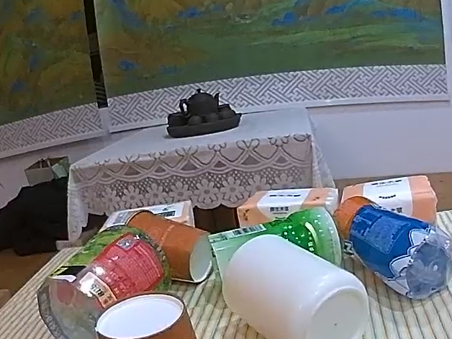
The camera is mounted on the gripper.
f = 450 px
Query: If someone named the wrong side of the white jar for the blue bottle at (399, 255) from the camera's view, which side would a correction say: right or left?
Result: Right.
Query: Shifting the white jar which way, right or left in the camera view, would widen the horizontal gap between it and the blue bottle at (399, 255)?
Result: Left.
